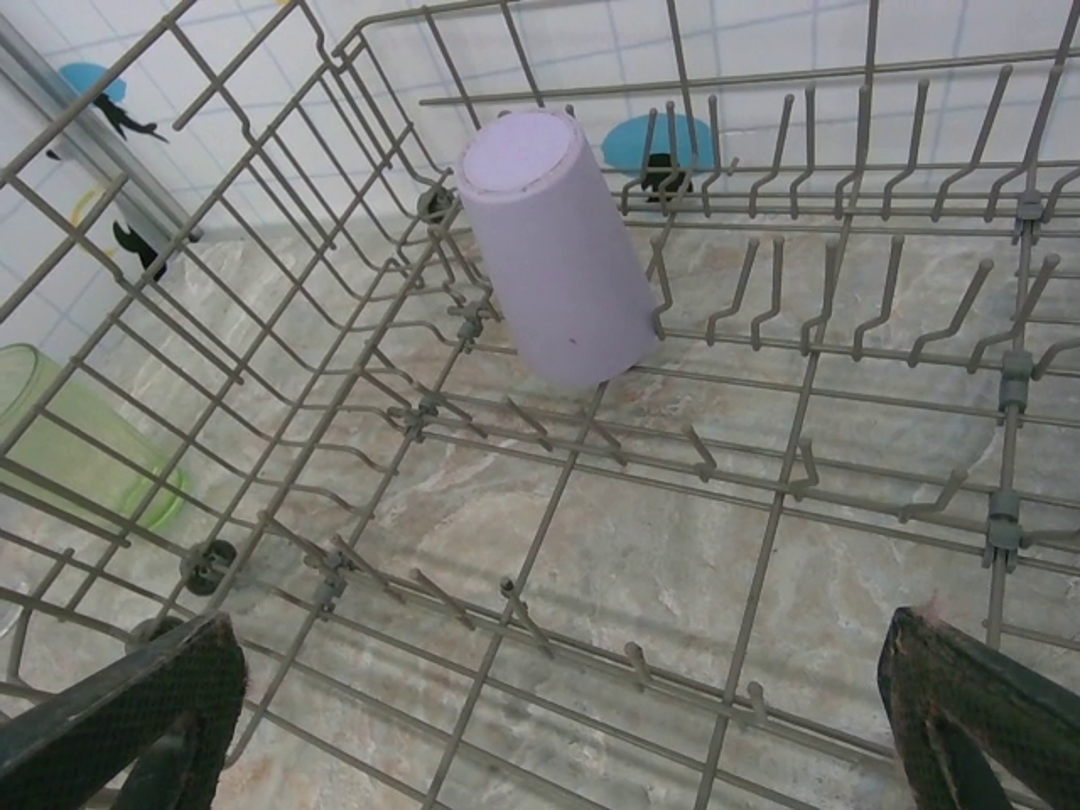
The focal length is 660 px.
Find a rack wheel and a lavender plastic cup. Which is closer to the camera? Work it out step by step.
Rack wheel: at (205, 566), depth ≈ 40.1 cm
Lavender plastic cup: at (561, 260), depth ≈ 30.1 cm
Depths: 30.1 < 40.1
Closer to the camera: lavender plastic cup
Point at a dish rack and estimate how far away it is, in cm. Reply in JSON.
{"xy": [804, 252], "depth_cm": 43.4}
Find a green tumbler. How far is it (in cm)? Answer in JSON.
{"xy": [46, 448], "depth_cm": 39.5}
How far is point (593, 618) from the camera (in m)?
0.34
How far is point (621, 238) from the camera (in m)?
0.32
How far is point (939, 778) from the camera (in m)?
0.08
